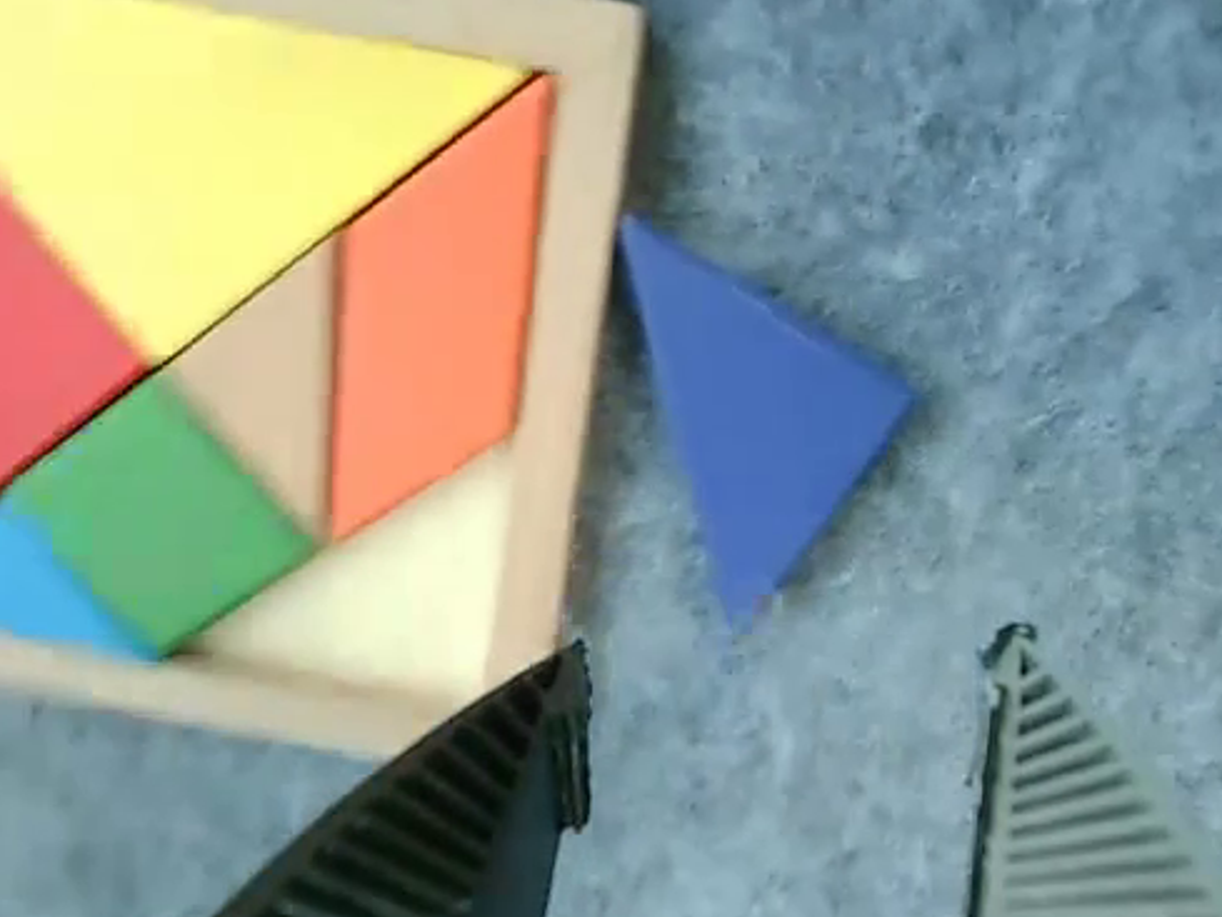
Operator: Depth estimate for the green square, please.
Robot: Approx. 17.1 cm
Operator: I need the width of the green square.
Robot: Approx. 3.3 cm
